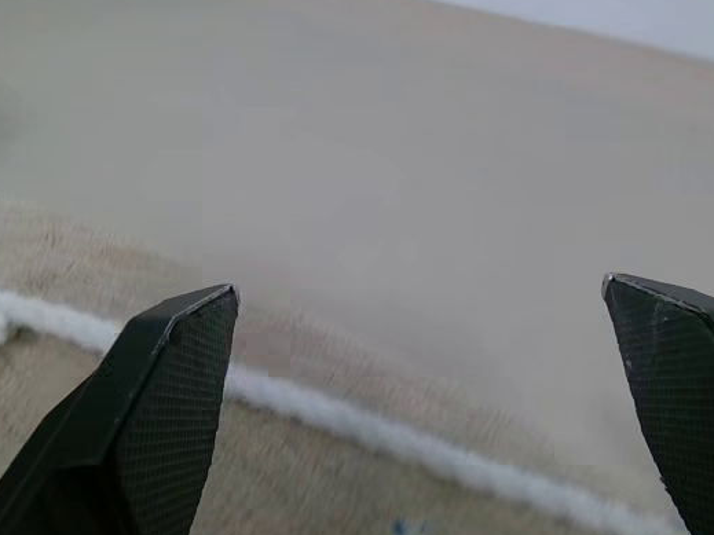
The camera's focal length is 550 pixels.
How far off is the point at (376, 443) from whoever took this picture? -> approximately 14.7 cm
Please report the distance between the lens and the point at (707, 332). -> approximately 7.3 cm
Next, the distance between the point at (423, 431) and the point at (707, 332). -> approximately 9.1 cm
